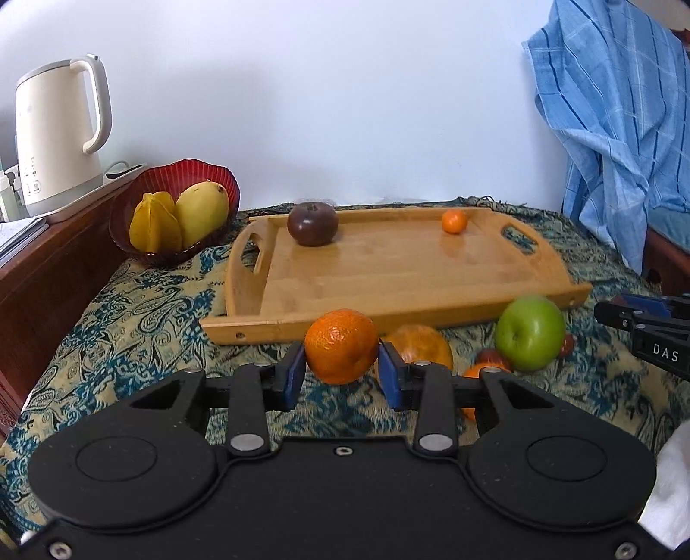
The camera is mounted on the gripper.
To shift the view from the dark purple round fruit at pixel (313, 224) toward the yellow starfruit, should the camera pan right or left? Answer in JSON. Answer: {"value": "left"}
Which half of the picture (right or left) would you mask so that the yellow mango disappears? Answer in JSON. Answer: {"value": "left"}
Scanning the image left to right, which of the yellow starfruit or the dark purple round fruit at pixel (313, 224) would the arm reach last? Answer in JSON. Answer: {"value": "the dark purple round fruit"}
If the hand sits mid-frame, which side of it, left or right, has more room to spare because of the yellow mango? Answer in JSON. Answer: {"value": "right"}
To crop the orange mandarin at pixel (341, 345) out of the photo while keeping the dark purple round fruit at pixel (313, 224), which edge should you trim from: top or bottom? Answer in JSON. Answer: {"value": "bottom"}
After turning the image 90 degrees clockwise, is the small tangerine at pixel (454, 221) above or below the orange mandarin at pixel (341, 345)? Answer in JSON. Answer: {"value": "below"}
